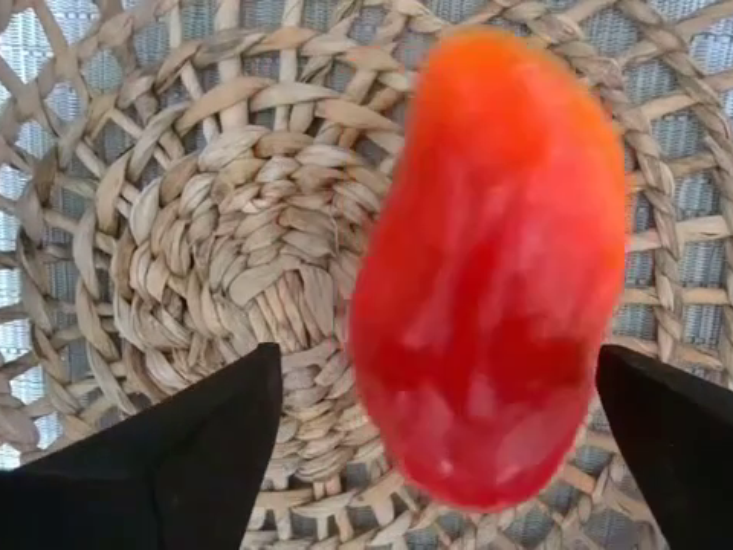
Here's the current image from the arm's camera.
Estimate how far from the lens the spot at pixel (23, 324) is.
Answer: The spot at pixel (23, 324) sits about 187 mm away.
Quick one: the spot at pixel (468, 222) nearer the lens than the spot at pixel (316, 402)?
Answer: Yes.
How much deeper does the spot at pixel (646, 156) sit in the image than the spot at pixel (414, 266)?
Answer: Close to 30 mm.
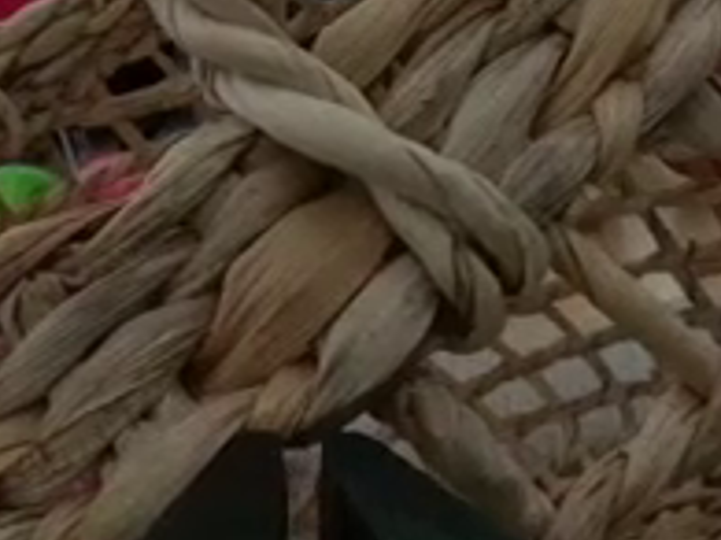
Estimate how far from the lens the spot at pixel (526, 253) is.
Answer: The spot at pixel (526, 253) sits about 111 mm away.
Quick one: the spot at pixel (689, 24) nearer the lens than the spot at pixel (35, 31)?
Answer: Yes.
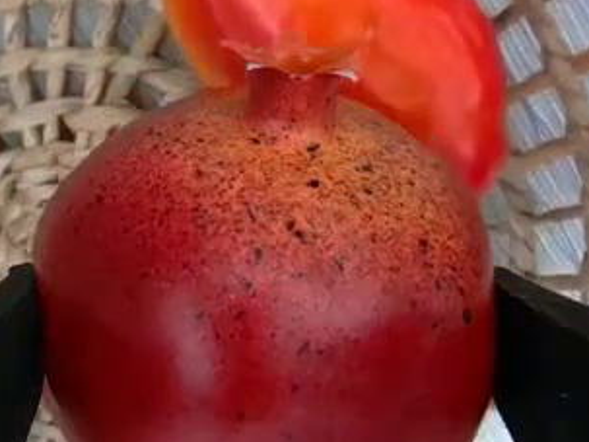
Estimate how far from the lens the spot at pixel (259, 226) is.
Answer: The spot at pixel (259, 226) sits about 81 mm away.
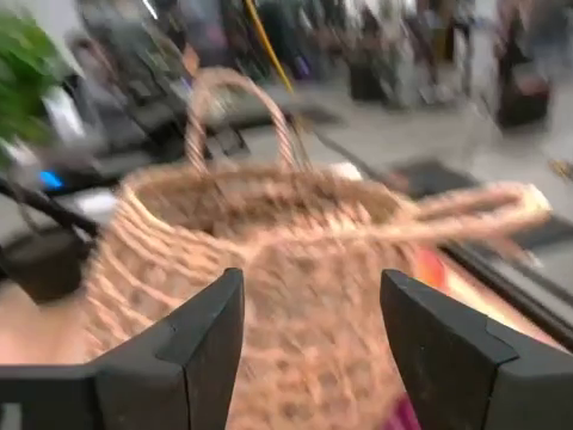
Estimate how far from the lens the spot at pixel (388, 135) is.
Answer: The spot at pixel (388, 135) sits about 3862 mm away.
